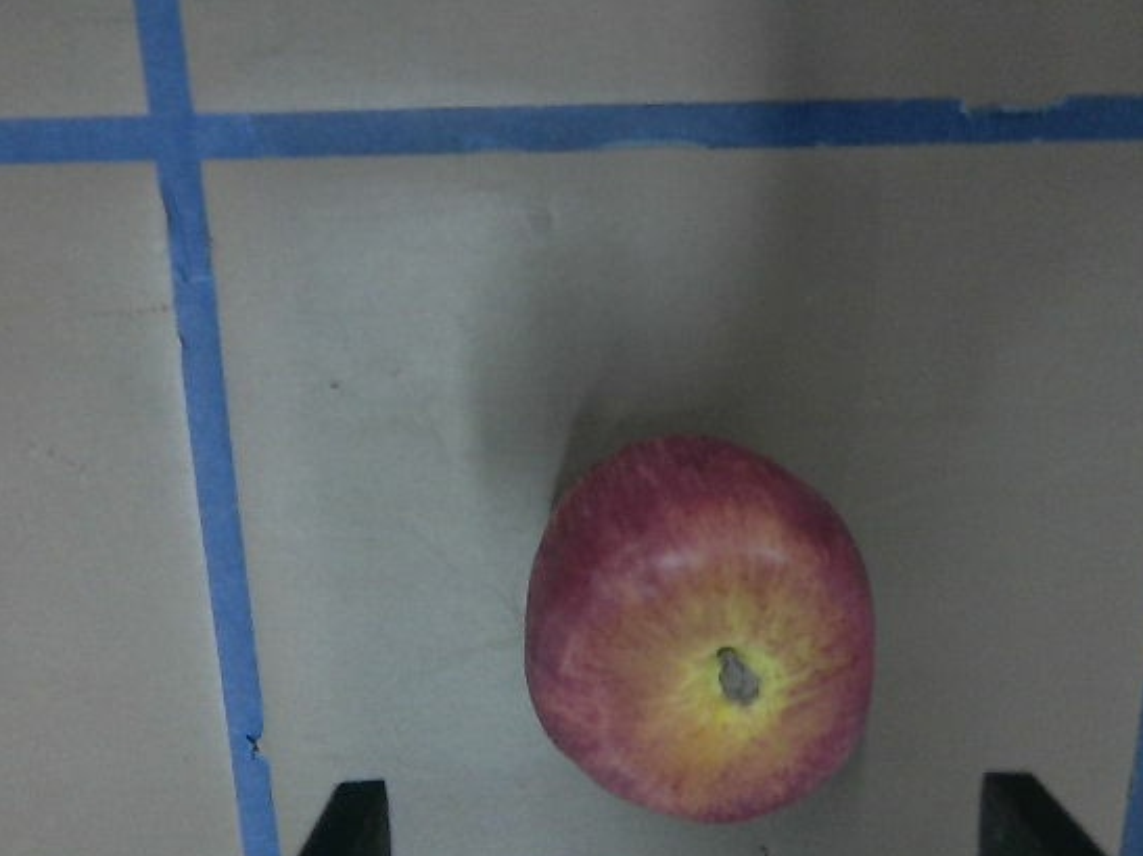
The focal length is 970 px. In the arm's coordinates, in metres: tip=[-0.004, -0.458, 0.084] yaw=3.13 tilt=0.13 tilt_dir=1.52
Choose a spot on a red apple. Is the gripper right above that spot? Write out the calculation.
Red apple: pixel (696, 654)
Where the gripper would land: (669, 717)
Gap right in the image ≈ 0.006 m
Gap up in the image ≈ 0.012 m
Image right, in the arm's axes = (cos(yaw), sin(yaw)) = (cos(3.13), sin(3.13)) = (-1.000, 0.012)
Image up, in the arm's axes = (-sin(yaw), cos(yaw)) = (-0.012, -1.000)
Move = gap right · image right + gap up · image up = 0.006 · (-1.000, 0.012) + 0.012 · (-0.012, -1.000) = (-0.006, -0.012) m
New position = tip + move = (-0.004, -0.458) + (-0.006, -0.012) = (-0.010, -0.470) m
Distance to move = √((-0.006)² + (-0.012)²) = 0.013 m
Lined up (within 0.02 m)? 0.013 < 0.02, so yes
